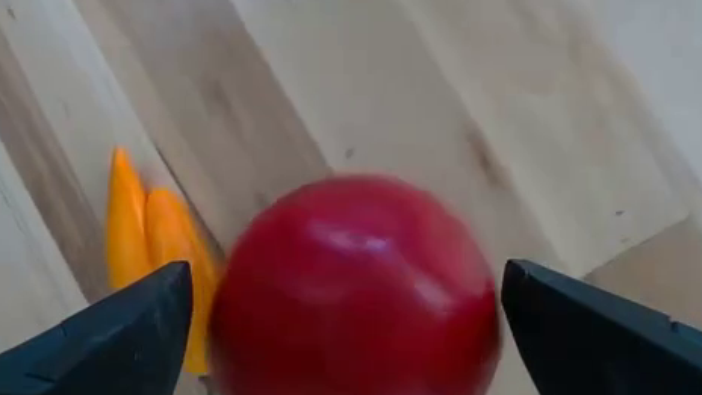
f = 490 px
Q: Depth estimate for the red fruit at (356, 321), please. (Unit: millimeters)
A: 93
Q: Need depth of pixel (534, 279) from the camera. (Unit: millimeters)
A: 98
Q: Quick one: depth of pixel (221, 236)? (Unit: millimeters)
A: 148
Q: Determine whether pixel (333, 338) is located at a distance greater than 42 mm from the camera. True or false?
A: True
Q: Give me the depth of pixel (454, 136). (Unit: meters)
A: 0.148
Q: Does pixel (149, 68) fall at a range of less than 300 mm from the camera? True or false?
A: True
